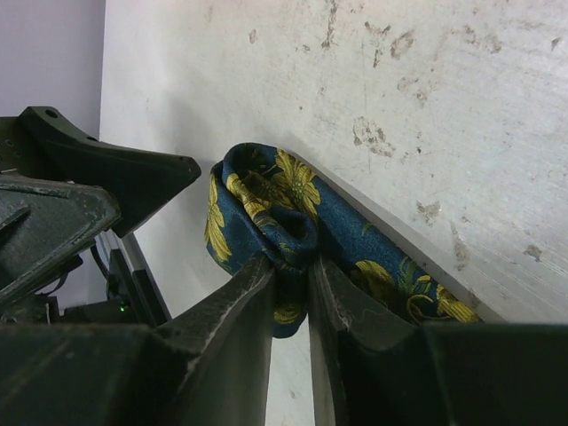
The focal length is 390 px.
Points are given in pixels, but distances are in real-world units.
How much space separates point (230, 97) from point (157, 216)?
16.8 cm

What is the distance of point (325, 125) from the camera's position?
159 mm

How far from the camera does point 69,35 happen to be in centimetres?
49.7

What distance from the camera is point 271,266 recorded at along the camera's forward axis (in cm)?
13.1

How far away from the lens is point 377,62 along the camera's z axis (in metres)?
0.135

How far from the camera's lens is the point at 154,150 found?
34.6 cm

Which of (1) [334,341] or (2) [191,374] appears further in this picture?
(1) [334,341]

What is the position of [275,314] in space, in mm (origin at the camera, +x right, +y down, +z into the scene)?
(-3, 38, 143)

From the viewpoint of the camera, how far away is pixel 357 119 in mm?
144

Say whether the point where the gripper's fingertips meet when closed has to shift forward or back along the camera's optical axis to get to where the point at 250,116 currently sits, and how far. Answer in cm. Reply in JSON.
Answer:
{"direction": "forward", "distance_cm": 5.9}

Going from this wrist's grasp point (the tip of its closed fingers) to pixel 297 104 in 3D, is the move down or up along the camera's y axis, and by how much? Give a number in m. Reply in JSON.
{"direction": "up", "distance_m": 0.067}

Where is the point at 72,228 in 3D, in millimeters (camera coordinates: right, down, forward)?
(-84, 6, 156)

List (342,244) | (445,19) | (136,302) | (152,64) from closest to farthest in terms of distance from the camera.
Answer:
(445,19) < (342,244) < (152,64) < (136,302)

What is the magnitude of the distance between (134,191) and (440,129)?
19.1cm

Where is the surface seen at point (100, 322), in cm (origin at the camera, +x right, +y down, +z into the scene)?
(-17.9, 10.8, 38.3)

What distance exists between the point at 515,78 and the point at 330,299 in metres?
0.075

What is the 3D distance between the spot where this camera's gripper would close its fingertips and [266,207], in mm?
22

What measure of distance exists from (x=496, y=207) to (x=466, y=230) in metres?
0.011

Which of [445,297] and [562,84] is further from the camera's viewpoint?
[445,297]

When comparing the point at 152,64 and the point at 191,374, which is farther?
the point at 152,64

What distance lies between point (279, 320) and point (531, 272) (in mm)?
85

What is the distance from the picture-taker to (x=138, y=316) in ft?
1.283

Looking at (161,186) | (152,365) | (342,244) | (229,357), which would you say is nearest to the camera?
(152,365)

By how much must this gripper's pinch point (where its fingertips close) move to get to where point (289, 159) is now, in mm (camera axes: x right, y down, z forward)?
(0, -41, 17)

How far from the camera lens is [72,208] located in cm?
15.4

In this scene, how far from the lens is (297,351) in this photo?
0.608 ft

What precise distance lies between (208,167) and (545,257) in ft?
0.669
